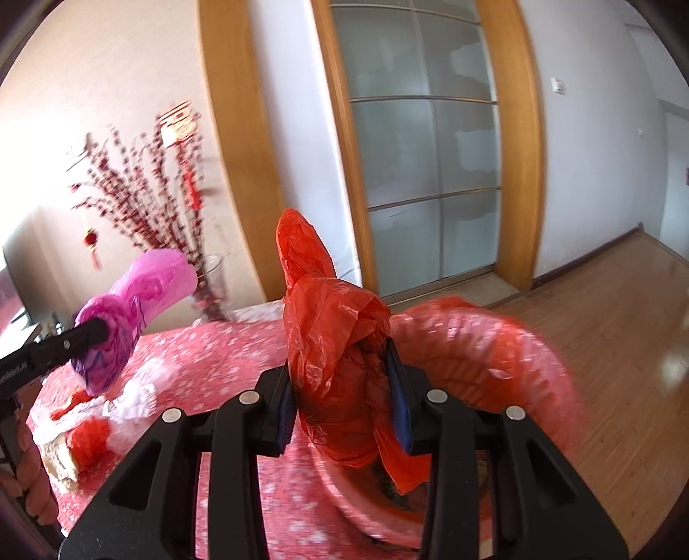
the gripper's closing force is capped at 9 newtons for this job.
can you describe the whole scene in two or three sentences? it's an indoor room with a wood floor, pale walls and a frosted glass door in a wooden frame. a table with a red patterned cover has a red basket, some crumpled plastic bags and a vase of dark red branches on it. two black grippers are in view, one holding a red bag and the other a pink-purple one.
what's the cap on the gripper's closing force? the closing force is capped at 9 newtons.
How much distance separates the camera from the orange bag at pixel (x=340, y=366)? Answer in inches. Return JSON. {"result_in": 3.5}
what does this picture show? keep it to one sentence a black gripper holds a crumpled red plastic bag near a red basket on a table, while another gripper at the left holds a pink-purple bag.
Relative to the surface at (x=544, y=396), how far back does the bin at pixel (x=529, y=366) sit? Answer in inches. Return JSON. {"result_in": 1.3}
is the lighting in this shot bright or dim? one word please bright
